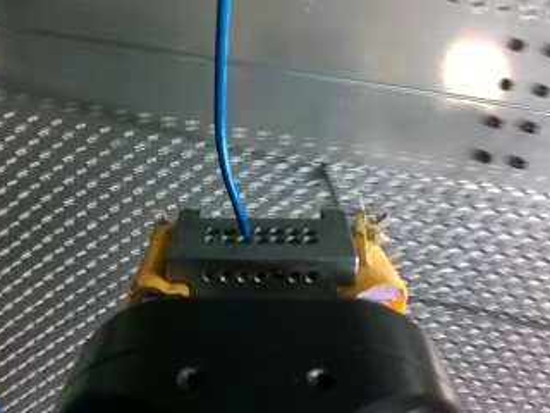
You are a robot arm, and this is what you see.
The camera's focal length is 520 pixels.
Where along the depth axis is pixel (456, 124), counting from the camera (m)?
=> 0.455
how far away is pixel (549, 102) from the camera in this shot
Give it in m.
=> 0.447
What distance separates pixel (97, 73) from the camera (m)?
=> 0.442
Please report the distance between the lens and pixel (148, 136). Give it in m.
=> 0.462
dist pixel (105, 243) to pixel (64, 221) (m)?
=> 0.044
